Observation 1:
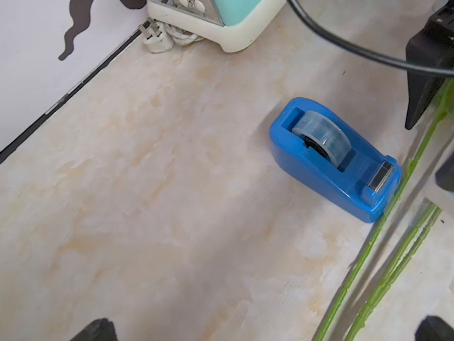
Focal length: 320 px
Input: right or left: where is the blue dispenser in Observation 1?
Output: right
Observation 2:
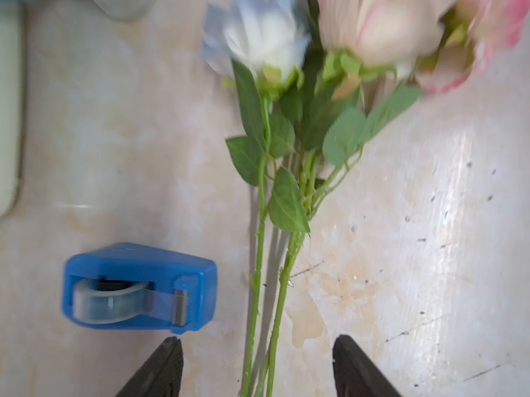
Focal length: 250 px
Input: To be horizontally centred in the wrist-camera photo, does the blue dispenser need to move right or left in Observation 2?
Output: right
